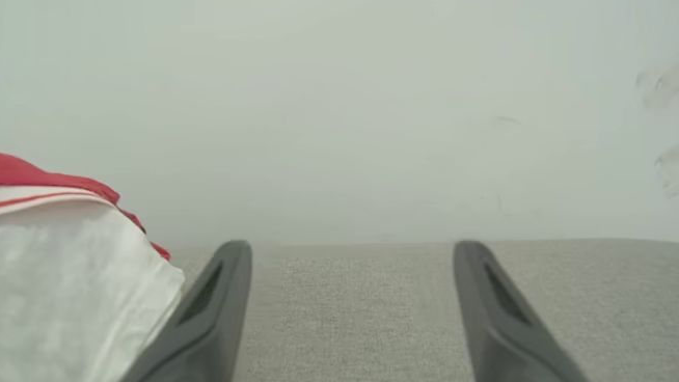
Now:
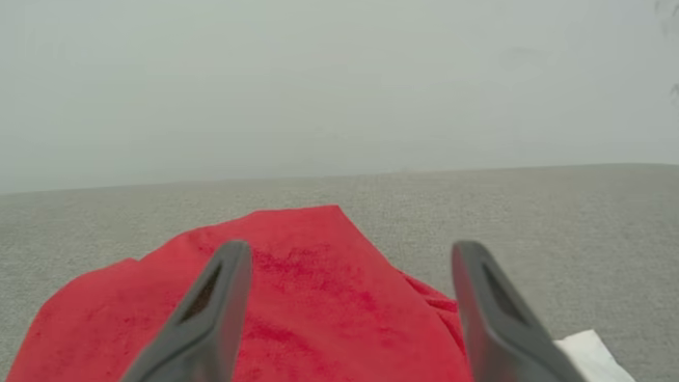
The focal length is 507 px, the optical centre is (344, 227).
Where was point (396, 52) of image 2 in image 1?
[377, 117]
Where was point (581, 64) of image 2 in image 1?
[564, 135]
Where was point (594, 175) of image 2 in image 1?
[581, 253]
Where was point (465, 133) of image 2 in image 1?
[447, 200]
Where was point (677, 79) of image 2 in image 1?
[660, 151]
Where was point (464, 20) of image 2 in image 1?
[447, 88]
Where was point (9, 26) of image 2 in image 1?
out of view
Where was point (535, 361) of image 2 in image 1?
on the gripper
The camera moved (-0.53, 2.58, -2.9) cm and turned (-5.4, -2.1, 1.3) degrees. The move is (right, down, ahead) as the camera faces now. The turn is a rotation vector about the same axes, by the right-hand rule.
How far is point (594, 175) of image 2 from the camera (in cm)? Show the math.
Match in image 1: (581, 253)
Lens distortion: small
With the camera's turn undone = (581, 253) rotated by (5.4, 2.1, -1.3) degrees = (604, 200)
Shift in y = 200 − 175 = 25 px
Pixels from centre = 200 − 227 = -27 px
Depth = (focal length × move down − pixels from centre × move ahead) / shift = (507 × 2.58 − (-27) × (-2.9)) / 25 = (1308.06 − 78.3) / 25 = 1229.76 / 25 = 49.2 cm
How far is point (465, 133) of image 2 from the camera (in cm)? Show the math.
Match in image 1: (447, 200)
Lens distortion: small
With the camera's turn undone = (447, 200) rotated by (5.4, 2.1, -1.3) degrees = (466, 149)
Shift in y = 149 − 133 = 16 px
Pixels from centre = 149 − 227 = -78 px
Depth = (focal length × move down − pixels from centre × move ahead) / shift = (507 × 2.58 − (-78) × (-2.9)) / 16 = (1308.06 − 226.2) / 16 = 1081.86 / 16 = 67.6 cm
